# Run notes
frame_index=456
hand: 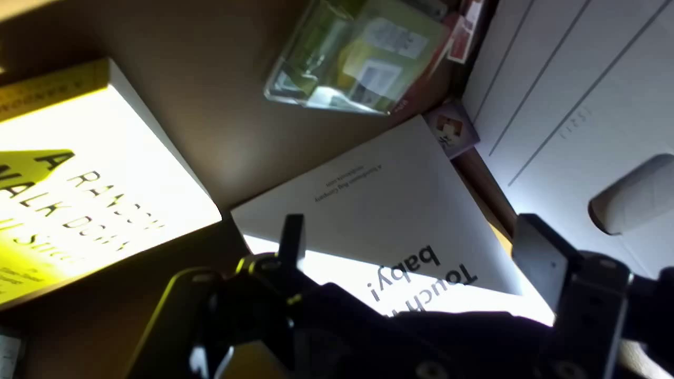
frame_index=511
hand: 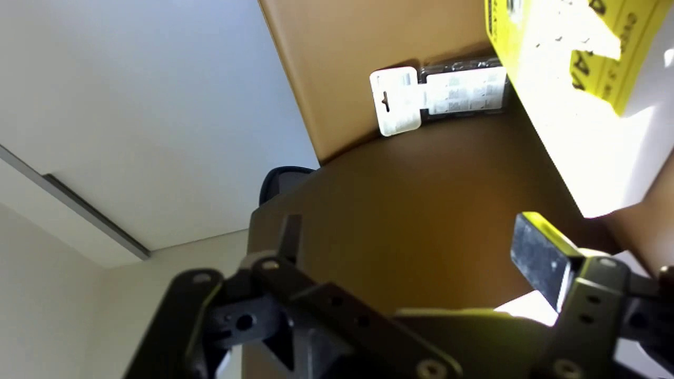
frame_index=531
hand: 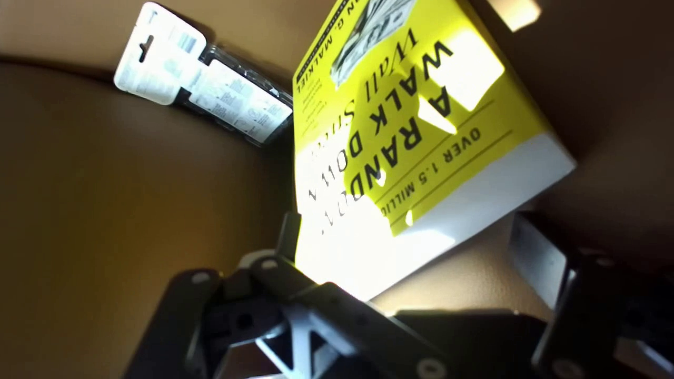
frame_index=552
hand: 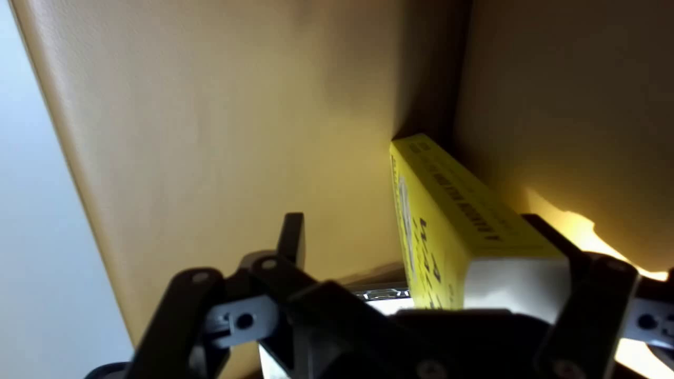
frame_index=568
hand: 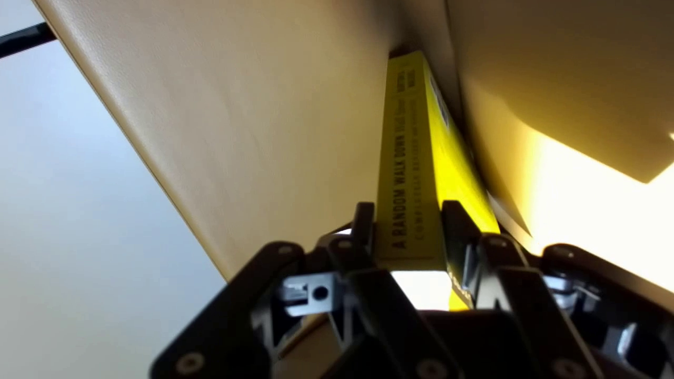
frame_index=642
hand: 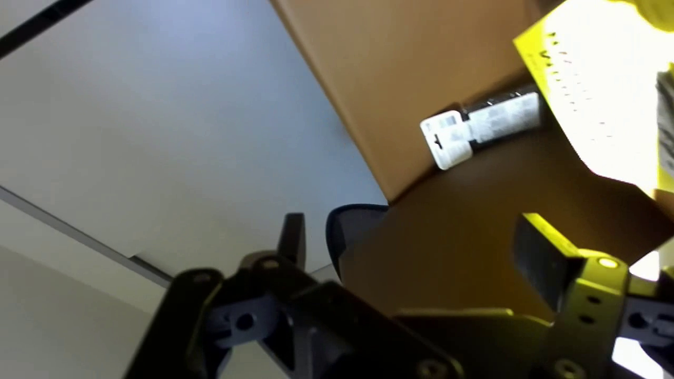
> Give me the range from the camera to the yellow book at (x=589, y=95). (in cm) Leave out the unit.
26.8
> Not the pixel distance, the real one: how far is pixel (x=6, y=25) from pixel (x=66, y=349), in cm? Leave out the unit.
177.8
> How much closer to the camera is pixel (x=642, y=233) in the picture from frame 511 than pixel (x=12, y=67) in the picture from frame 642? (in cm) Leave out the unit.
133.6
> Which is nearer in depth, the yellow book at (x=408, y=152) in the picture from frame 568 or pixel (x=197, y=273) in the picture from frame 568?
yellow book at (x=408, y=152) in the picture from frame 568
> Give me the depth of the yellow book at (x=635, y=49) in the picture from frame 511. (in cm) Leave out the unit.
15.3
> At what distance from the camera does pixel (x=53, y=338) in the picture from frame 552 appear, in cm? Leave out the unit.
166.9
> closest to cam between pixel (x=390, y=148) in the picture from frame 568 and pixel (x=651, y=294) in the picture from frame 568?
pixel (x=651, y=294) in the picture from frame 568
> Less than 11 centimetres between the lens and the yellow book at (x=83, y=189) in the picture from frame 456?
No.
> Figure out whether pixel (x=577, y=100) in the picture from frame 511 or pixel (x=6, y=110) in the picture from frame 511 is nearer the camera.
pixel (x=577, y=100) in the picture from frame 511
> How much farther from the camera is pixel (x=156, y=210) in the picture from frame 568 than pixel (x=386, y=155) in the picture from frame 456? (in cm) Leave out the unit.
120.2
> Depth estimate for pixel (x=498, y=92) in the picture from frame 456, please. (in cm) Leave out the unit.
37.6
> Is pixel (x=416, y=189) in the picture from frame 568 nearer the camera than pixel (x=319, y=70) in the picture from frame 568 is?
Yes.
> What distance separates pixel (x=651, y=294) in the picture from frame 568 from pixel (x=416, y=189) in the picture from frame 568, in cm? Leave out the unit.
9.2
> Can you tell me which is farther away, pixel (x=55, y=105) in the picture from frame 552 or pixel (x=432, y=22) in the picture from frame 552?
pixel (x=432, y=22) in the picture from frame 552
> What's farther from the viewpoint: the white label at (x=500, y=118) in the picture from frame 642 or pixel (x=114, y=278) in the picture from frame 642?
pixel (x=114, y=278) in the picture from frame 642
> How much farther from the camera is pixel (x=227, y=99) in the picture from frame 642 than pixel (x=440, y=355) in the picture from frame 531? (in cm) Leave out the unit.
175.1
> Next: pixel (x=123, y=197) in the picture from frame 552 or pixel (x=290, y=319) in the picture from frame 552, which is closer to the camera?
pixel (x=290, y=319) in the picture from frame 552
